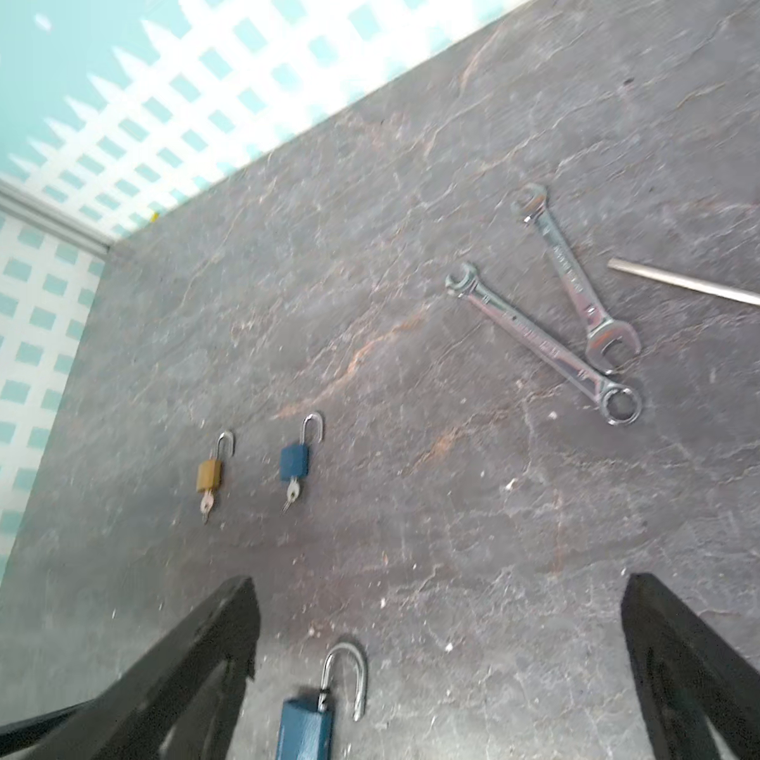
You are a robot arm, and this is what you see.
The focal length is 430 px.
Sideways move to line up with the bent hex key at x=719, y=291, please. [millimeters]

Right 154 mm

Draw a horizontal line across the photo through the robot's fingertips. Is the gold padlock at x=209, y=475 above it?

Yes

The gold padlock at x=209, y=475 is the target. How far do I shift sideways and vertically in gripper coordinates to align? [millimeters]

Left 211 mm / down 177 mm

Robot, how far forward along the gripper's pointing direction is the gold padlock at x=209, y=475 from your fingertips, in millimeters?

250 mm

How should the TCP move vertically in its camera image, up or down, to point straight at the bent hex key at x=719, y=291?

Up

